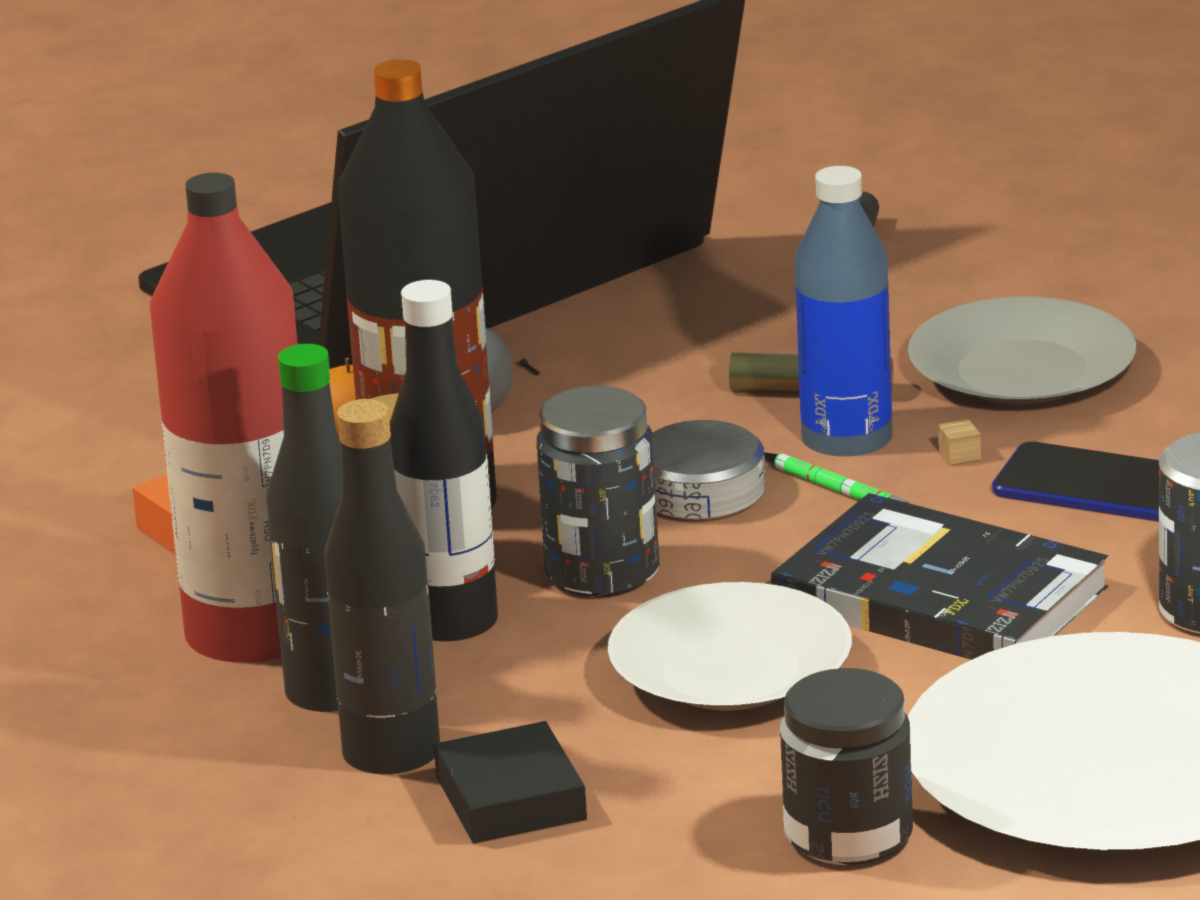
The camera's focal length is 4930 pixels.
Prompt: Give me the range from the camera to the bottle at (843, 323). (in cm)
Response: around 324 cm

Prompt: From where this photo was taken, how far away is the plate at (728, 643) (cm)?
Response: around 307 cm

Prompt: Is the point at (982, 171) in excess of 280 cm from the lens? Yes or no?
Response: yes

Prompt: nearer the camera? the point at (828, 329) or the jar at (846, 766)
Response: the jar at (846, 766)

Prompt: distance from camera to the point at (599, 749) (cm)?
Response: around 297 cm

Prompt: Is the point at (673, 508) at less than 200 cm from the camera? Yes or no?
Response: no

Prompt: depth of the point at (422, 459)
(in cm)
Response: around 304 cm

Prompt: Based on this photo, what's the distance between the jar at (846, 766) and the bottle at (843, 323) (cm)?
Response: around 51 cm

